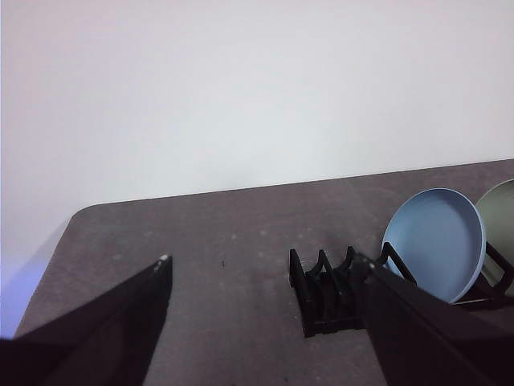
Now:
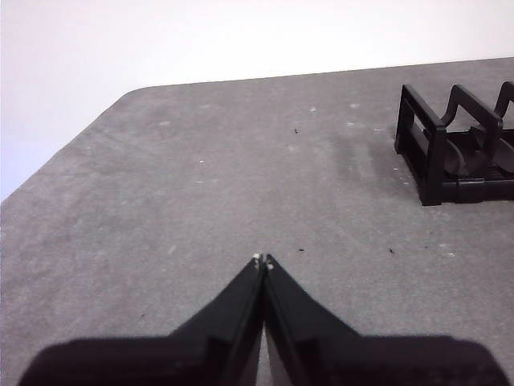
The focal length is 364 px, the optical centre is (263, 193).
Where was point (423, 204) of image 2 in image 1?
[305, 336]
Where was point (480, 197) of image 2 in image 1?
[336, 329]
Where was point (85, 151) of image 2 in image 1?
[57, 296]
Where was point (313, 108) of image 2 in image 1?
[234, 236]
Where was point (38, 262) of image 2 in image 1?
out of view
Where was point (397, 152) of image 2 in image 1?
[291, 286]
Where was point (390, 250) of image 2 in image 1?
[285, 379]
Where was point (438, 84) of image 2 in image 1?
[319, 208]
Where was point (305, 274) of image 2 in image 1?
out of view
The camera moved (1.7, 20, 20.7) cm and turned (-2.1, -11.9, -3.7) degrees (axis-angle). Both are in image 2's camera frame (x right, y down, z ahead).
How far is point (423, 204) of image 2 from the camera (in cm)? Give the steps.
In image 1: (305, 336)
Lens distortion: small
With the camera's turn undone = (305, 336) rotated by (2.1, 11.9, 3.7) degrees = (374, 332)
Shift in y = 332 - 204 = 128 px
Pixels from centre = 332 - 193 = 139 px
Depth = (focal length * move down - pixels from centre * move ahead) / shift = (364 * 20 - 139 * 20.7) / 128 = (7280 - 2877.3) / 128 = 4402.7 / 128 = 34.4 cm
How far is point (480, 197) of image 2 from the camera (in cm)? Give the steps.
In image 1: (336, 329)
Lens distortion: small
With the camera's turn undone = (336, 329) rotated by (2.1, 11.9, 3.7) degrees = (408, 329)
Shift in y = 329 - 197 = 132 px
Pixels from centre = 329 - 193 = 136 px
Depth = (focal length * move down - pixels from centre * move ahead) / shift = (364 * 20 - 136 * 20.7) / 132 = (7280 - 2815.2) / 132 = 4464.8 / 132 = 33.8 cm
